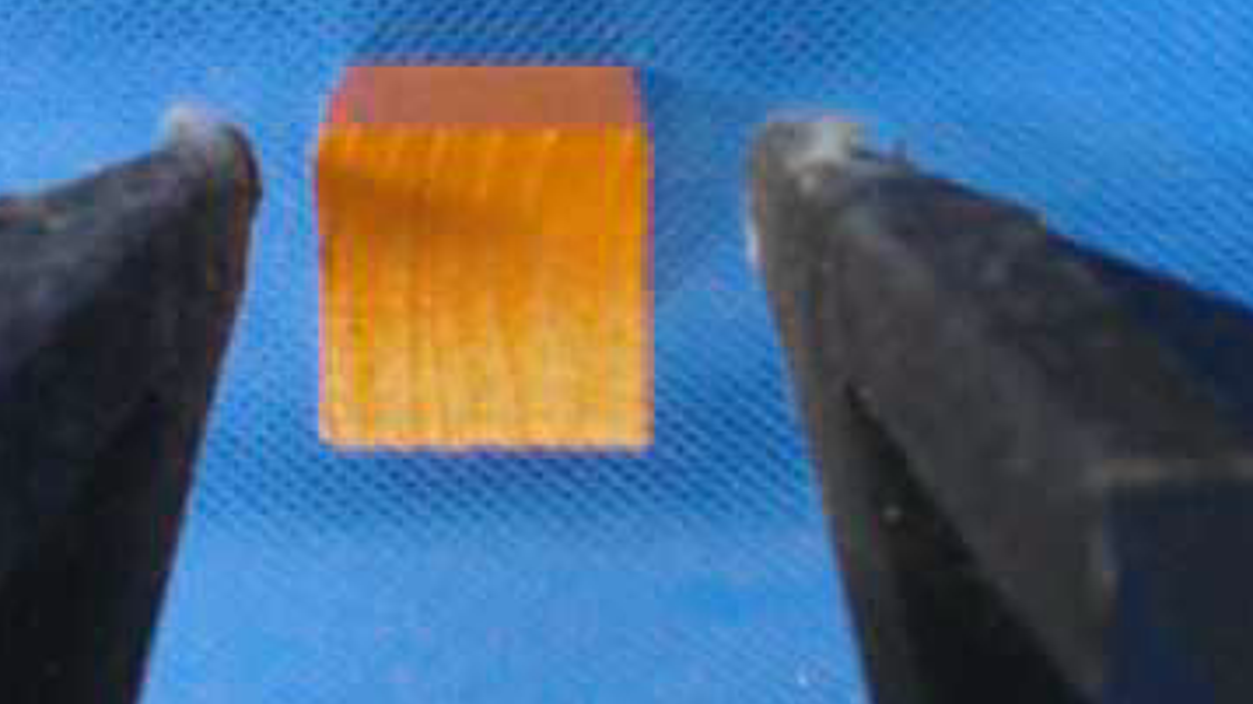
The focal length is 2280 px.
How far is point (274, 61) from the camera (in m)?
0.19
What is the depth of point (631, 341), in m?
0.17
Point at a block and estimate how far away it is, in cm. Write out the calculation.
Location: (484, 257)
Opposite edges: (320, 257), (652, 257)
Apparent span = 652 - 320 = 332 px
Actual span ≈ 2.4 cm
Distance from the camera = focal length · actual span / apparent span = 2280 · 2.4 / 332 = 16.5 cm
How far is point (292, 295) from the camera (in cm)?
19.8
